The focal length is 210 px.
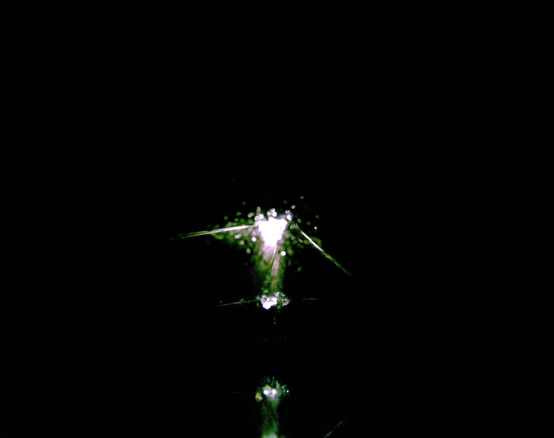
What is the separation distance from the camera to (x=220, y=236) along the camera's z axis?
19000 millimetres

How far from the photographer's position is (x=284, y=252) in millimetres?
9332

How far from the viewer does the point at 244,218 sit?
31085 mm

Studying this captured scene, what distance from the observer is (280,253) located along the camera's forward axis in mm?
9017

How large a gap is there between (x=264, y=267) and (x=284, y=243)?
252 inches

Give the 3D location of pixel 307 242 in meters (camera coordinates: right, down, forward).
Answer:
(1.71, 1.59, 13.58)

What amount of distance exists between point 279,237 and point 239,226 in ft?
48.9

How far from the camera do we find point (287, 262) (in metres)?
7.24

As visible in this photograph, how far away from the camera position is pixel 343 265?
20.2 feet

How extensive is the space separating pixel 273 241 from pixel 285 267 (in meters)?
7.43

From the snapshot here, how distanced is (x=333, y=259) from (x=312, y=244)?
5014 mm

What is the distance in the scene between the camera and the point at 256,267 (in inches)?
260

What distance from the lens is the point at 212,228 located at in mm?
61271

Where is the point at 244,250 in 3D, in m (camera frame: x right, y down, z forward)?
(-1.75, 1.54, 9.92)

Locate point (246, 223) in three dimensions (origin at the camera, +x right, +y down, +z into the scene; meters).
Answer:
(-5.15, 0.88, 31.04)

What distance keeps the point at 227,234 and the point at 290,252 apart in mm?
12688

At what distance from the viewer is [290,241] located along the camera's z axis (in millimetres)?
13811
